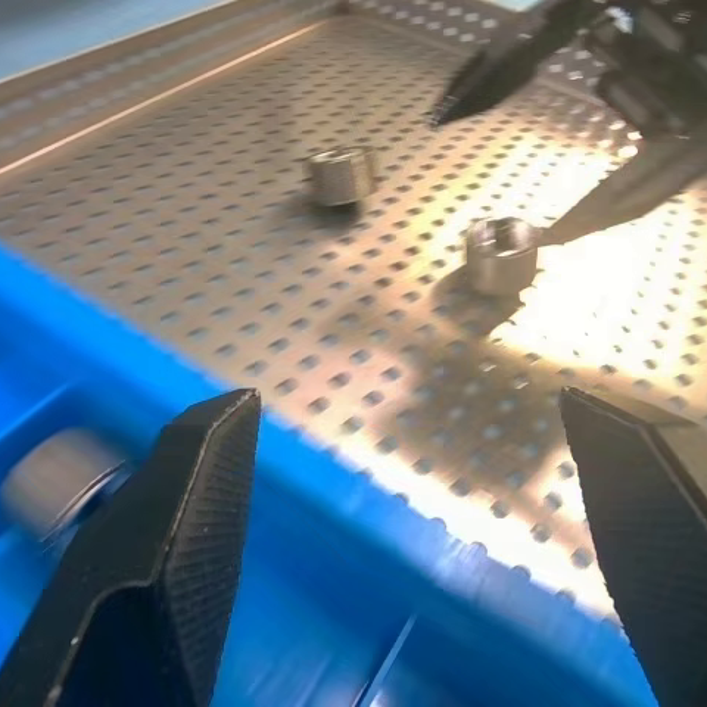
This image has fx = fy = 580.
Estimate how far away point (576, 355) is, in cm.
25.1
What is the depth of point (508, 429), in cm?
22.0
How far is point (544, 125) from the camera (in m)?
0.382
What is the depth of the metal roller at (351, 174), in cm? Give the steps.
Actual span ≈ 3.3 cm
Endpoints: (312, 182), (377, 169)
Apparent span = √((377 − 312)² + (182 − 169)²) = 66 px
Depth = focal length × actual span / apparent span = 580 × 3.3 / 66 = 29.0 cm
